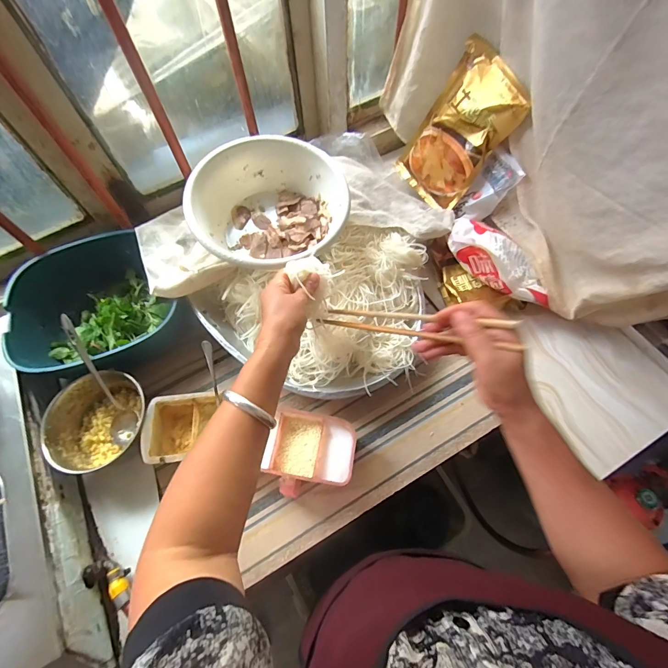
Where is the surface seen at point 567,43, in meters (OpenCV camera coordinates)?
(0.313, -0.389, 0.482)

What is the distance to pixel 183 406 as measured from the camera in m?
0.61

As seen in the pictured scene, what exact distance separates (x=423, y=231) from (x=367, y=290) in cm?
18.4

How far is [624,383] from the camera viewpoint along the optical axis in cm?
62.1

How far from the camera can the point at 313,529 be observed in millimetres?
551

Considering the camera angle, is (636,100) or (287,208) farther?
(287,208)

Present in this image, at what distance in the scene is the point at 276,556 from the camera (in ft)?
1.77

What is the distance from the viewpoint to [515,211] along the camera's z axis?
0.73 meters

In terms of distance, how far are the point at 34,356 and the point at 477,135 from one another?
2.982 feet

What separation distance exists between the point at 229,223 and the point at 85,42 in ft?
1.01

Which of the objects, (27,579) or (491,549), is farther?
(491,549)

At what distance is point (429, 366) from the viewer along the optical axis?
63.9 cm

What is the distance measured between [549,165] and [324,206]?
1.235ft

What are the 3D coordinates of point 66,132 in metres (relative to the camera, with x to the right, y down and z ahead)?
(-0.432, -0.326, 0.581)

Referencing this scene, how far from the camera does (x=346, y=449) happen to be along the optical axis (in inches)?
21.66

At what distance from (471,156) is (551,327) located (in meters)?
0.37

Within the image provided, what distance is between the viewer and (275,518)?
56.4cm

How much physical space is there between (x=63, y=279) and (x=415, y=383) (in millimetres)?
703

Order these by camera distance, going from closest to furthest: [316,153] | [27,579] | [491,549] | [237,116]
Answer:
[27,579] → [316,153] → [237,116] → [491,549]

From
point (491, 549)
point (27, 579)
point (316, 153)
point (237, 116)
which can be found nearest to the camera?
point (27, 579)

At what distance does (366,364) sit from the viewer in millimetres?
591

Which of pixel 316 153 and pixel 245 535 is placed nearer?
pixel 245 535

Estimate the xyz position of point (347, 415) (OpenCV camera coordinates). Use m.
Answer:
(0.022, 0.139, 0.614)
